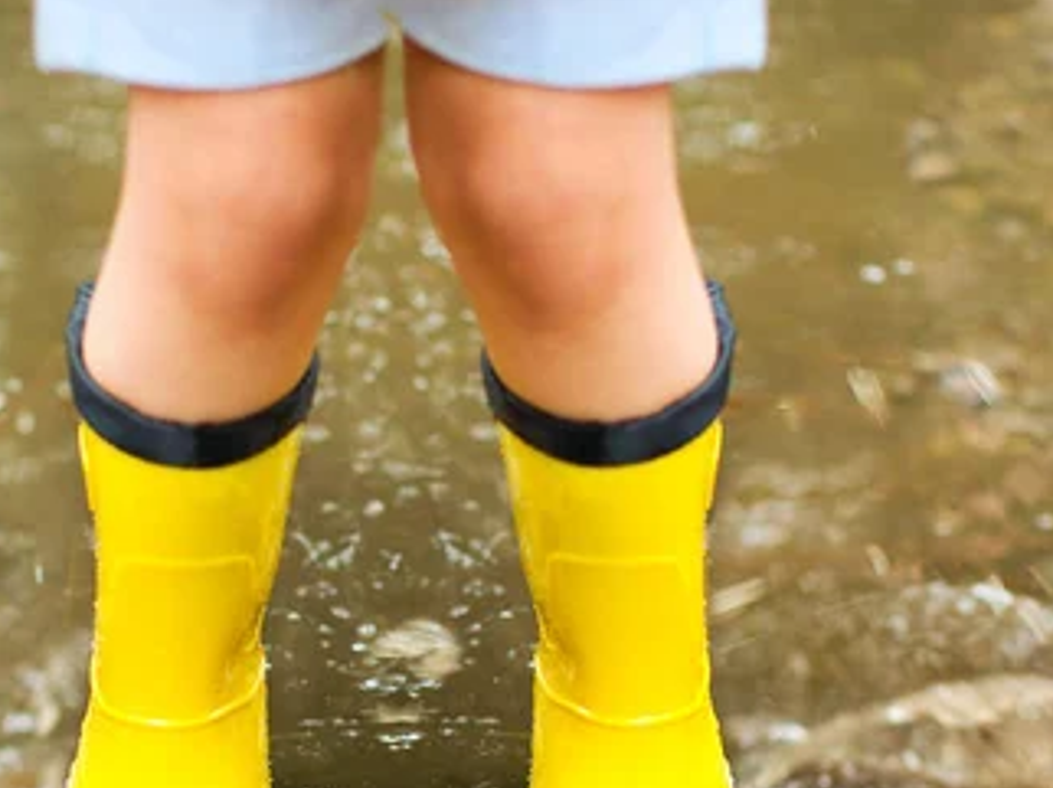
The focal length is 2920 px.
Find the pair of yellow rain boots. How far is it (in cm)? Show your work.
Location: (596, 740)
Edge pixels: (86, 727), (721, 760)
Size in the image = √((721 - 86)² + (760 - 727)²) = 636 px
Actual size ≈ 20.1 cm
Distance = focal length × actual size / size in the image = 2920 × 20.1 / 636 = 92.3 cm
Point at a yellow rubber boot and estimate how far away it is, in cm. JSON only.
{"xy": [622, 756], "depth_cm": 93.9}
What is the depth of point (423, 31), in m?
0.798
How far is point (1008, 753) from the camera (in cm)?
103.5
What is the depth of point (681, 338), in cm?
87.9
